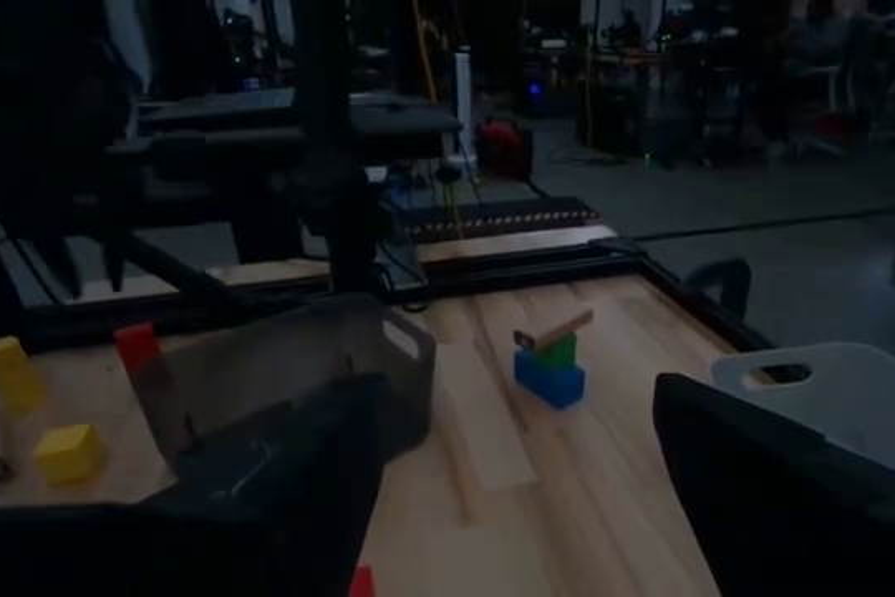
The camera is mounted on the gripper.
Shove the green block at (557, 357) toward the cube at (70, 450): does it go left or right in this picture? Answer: left
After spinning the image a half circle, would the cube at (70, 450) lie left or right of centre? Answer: right
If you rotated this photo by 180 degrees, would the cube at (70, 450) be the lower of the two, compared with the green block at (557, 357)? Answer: no
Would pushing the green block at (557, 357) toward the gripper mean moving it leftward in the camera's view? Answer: yes
